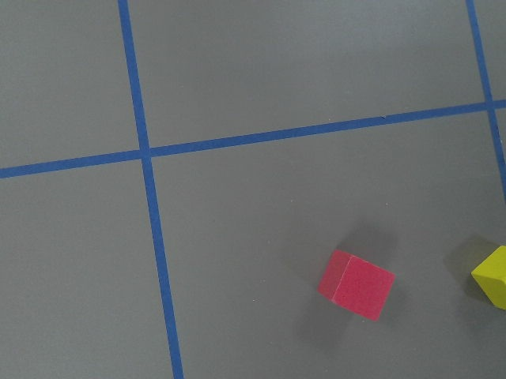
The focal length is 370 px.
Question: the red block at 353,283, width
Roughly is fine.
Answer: Around 7 cm, I'd say.

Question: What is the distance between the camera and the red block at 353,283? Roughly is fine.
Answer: Estimated at 35 cm.

